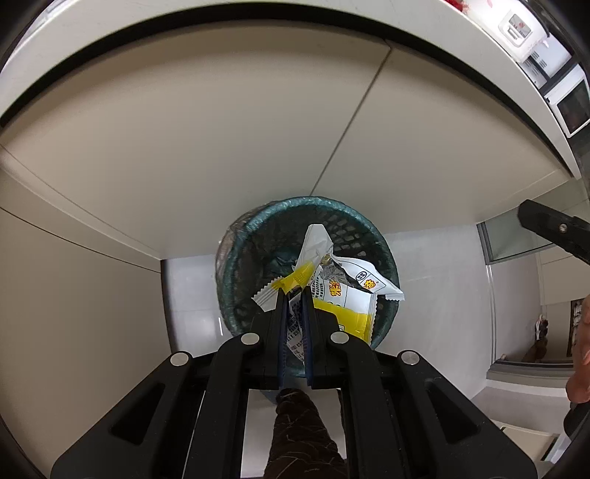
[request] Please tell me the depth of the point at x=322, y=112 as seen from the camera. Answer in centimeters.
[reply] 18.8 cm.
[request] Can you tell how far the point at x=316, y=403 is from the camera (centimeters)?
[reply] I'd estimate 70.7 cm.
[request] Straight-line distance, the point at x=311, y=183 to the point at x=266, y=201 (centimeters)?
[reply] About 8.3 cm apart.
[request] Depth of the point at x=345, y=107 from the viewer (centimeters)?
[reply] Roughly 18.4 cm from the viewpoint.
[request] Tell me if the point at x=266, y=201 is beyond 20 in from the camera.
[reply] no
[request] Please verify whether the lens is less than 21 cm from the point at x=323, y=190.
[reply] no
